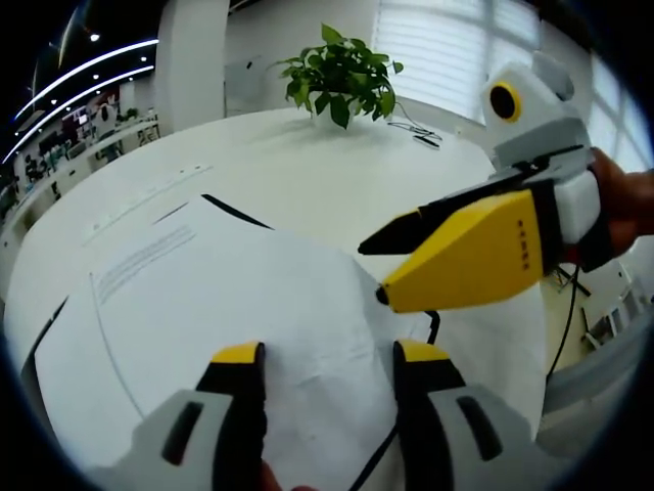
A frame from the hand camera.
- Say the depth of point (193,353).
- 10.6 cm.
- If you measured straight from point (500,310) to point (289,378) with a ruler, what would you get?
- 20.6 cm.
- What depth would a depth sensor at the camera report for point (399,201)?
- 29.8 cm.
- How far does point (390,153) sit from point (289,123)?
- 42.7 cm.
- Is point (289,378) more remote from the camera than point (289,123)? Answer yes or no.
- No.
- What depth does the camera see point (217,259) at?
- 17.0 cm.
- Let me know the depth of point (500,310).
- 16.2 cm.
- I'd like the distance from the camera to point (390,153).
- 48.3 cm.
